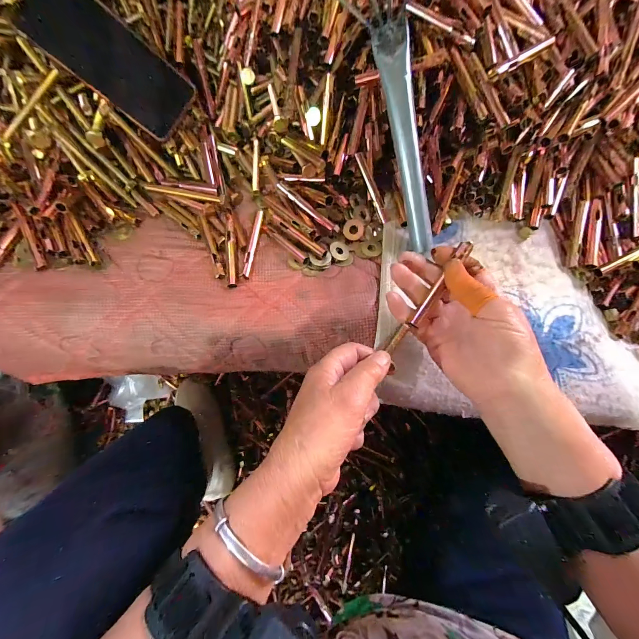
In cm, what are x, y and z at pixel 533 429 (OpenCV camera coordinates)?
(15.1, 7.7, 21.2)

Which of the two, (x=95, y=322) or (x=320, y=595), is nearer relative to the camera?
(x=95, y=322)

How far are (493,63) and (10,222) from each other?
546mm

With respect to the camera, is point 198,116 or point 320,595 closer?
point 198,116

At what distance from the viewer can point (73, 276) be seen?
12.85 inches

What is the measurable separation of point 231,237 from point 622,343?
43.9 cm

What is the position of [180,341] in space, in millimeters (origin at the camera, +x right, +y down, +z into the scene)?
(-154, 25, 332)

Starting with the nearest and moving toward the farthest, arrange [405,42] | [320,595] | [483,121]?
1. [405,42]
2. [483,121]
3. [320,595]

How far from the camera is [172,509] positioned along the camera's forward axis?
1.006 feet

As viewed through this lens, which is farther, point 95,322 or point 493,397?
point 95,322

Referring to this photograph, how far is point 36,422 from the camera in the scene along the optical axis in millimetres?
585

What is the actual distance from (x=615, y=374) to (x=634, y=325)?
63 millimetres

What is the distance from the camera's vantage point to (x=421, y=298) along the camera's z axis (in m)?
0.261

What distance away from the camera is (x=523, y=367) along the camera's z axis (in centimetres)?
21.0

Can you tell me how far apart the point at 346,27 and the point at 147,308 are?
1.194ft

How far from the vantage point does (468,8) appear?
0.982 feet

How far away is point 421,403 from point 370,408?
0.317 ft

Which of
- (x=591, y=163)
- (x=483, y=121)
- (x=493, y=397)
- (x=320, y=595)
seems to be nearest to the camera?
(x=493, y=397)

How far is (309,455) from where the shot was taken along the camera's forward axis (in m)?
0.187

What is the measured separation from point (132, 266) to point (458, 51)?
41.9 centimetres

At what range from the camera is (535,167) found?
0.352m

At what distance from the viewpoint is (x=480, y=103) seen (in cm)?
31.5

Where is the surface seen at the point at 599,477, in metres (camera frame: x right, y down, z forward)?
(0.186, 0.105, 0.199)
